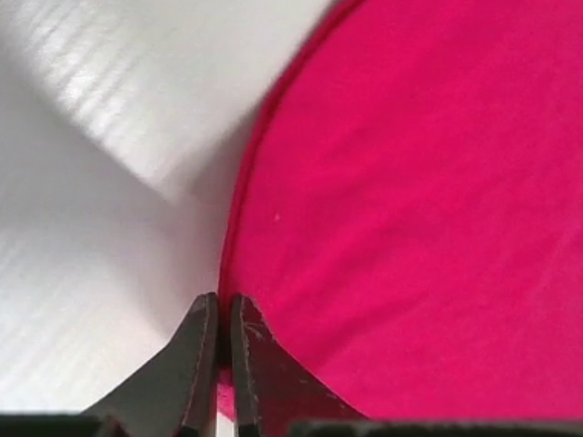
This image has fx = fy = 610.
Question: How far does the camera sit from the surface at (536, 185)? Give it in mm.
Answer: Roughly 242 millimetres

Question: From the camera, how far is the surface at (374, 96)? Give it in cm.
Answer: Roughly 17.9 centimetres

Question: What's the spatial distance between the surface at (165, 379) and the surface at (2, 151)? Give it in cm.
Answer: Roughly 7.2 centimetres

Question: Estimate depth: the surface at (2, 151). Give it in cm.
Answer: Roughly 12.9 centimetres

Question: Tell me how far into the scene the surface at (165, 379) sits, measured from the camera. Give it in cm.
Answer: Roughly 8.8 centimetres

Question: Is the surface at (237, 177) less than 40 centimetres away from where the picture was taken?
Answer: Yep

